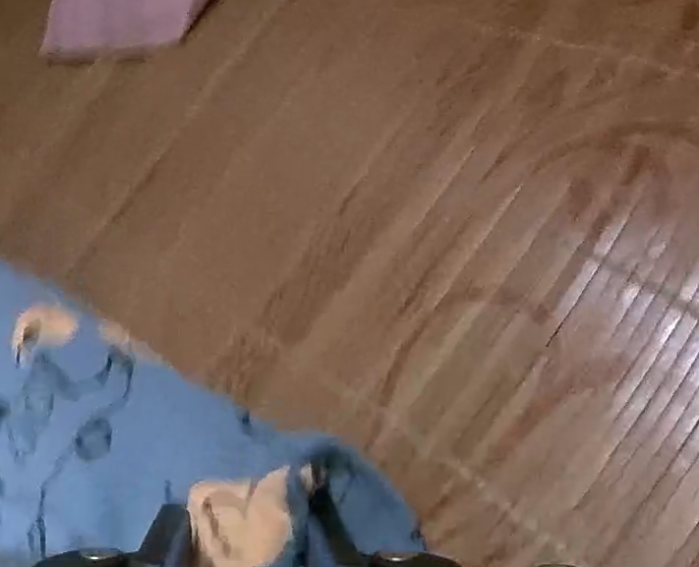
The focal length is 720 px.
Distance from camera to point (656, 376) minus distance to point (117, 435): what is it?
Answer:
Approx. -4.9 centimetres.
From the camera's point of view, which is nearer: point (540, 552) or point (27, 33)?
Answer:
Point (540, 552).
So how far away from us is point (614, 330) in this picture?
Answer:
Approx. 16.6 centimetres.
